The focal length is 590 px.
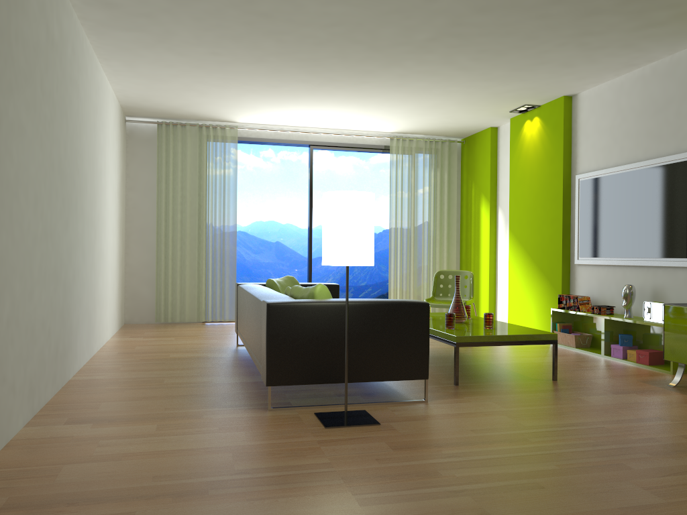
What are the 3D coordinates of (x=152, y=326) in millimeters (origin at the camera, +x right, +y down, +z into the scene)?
(-2358, 858, 7350)

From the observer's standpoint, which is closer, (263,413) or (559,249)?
(263,413)

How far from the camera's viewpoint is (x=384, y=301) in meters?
3.60

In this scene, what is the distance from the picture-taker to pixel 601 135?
19.4 ft

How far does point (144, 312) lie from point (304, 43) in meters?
4.34

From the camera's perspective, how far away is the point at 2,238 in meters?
2.70

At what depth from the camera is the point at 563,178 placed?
6.34 m

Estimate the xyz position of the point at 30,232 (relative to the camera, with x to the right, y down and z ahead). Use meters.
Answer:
(-1.66, -0.13, 3.16)

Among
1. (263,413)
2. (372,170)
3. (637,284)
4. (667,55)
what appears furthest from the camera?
(372,170)

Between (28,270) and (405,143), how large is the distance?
20.0ft

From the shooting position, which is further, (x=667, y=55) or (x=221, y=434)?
(x=667, y=55)

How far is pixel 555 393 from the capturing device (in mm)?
3942

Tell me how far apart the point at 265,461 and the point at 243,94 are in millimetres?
4740

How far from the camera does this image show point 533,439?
9.66 ft

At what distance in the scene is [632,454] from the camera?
2.74m

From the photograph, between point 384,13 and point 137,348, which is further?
point 137,348

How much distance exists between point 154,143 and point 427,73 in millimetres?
3850

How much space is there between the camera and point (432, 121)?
7623 millimetres

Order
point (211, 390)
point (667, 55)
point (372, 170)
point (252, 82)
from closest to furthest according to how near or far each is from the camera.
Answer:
1. point (211, 390)
2. point (667, 55)
3. point (252, 82)
4. point (372, 170)

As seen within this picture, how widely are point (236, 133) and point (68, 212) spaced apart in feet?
13.0

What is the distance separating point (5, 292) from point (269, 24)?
276cm

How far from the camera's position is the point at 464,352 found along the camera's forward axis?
222 inches

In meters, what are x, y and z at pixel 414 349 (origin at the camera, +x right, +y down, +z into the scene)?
(0.43, 0.56, 3.63)
